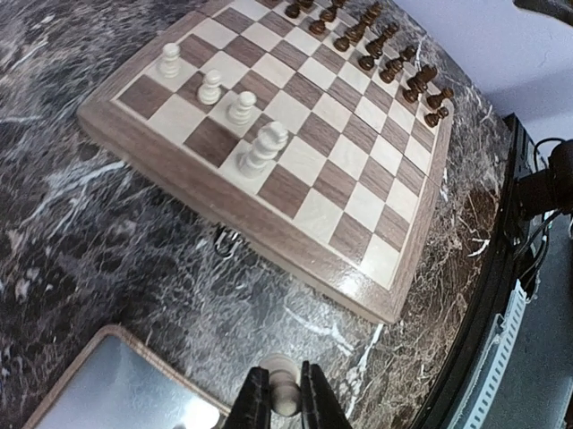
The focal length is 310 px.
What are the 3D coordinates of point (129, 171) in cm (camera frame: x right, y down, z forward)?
(-10.8, -3.2, 20.3)

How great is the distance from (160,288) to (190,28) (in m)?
0.21

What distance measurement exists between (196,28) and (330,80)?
0.421 feet

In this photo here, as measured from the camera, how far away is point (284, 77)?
0.788 feet

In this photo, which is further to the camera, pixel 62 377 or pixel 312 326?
pixel 312 326

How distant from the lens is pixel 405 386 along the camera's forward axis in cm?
23.7

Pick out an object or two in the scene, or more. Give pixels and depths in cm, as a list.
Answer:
- board (313,210): 21.8 cm
- metal tray (125,389): 16.4 cm

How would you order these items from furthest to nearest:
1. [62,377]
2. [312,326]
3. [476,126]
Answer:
[476,126] → [312,326] → [62,377]

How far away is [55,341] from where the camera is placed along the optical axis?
15.6 cm

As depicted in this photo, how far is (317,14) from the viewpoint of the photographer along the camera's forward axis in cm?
28.2

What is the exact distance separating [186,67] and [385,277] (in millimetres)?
224

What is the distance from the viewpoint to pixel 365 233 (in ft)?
0.75

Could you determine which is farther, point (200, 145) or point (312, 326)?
point (312, 326)

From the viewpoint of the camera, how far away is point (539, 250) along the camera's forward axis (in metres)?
0.37

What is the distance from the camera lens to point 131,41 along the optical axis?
22.7cm

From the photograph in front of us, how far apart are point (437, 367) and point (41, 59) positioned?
47.7cm

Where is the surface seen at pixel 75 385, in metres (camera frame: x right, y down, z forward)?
(-0.136, 0.114, 0.152)

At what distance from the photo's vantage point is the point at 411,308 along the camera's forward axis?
0.848 feet
